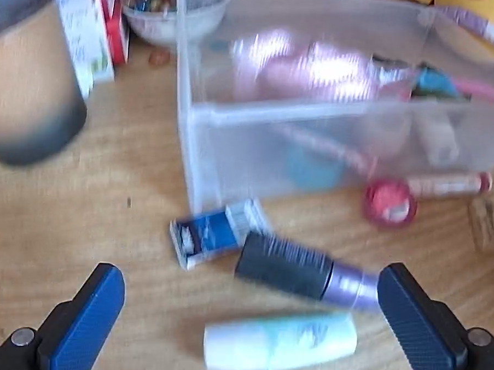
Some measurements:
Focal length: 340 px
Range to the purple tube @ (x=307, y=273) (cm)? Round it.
15cm
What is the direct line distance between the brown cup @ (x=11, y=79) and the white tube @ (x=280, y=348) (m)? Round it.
0.20m
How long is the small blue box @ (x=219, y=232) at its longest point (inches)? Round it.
2in
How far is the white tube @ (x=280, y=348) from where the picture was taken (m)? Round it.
0.14m
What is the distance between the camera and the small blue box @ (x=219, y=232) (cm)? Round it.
18cm
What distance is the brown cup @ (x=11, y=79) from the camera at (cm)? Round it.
15cm
